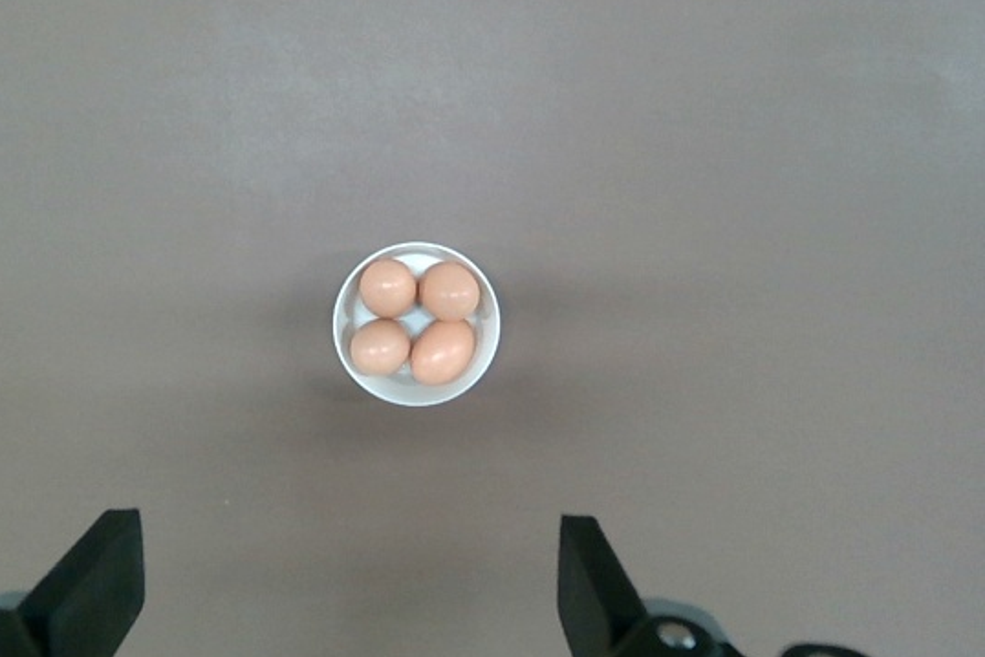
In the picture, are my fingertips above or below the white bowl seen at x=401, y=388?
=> Below
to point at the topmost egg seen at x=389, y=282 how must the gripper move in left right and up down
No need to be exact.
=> Right 4 mm; up 13 mm
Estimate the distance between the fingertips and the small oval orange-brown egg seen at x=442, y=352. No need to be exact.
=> 348 mm
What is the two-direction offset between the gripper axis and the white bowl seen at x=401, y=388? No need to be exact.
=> Right 13 mm; down 68 mm
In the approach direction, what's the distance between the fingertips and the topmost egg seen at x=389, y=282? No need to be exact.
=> 338 mm
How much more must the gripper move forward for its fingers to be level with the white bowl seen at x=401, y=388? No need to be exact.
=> 353 mm
